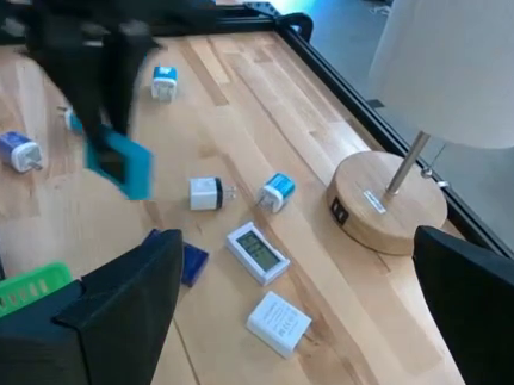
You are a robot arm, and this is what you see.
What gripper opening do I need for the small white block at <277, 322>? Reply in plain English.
That'd be about 4.6 cm.
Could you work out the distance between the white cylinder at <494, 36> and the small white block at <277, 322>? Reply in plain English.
Estimated: 27.3 cm.
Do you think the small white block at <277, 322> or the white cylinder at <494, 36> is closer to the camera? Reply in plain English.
Pretty sure it's the white cylinder.
